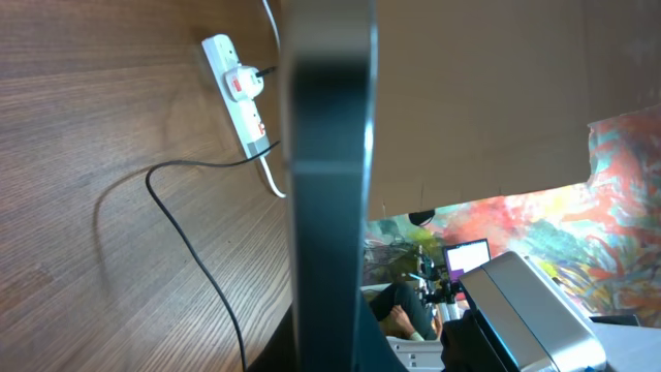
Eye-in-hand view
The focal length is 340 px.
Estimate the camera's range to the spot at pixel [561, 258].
About 248.7 centimeters.
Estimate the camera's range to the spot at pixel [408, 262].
About 253.1 centimeters.
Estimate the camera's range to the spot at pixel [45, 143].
About 28.6 centimeters.
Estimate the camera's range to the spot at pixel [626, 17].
About 75.7 centimeters.
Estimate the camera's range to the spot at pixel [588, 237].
About 239.9 centimeters.
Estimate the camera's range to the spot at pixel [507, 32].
About 79.6 centimeters.
